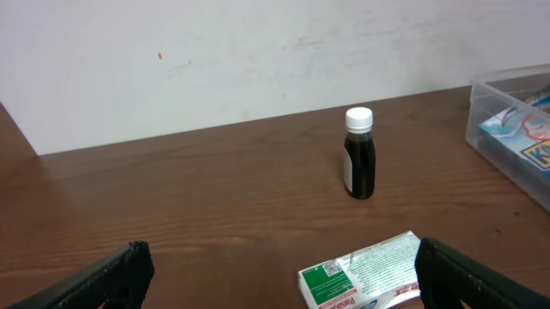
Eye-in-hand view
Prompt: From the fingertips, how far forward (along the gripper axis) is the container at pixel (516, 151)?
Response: 228 millimetres.

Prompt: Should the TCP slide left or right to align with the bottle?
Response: Right.

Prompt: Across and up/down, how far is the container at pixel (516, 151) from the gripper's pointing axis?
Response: Right: 287 millimetres, then down: 69 millimetres.

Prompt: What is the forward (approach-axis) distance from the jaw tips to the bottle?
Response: 223 millimetres.

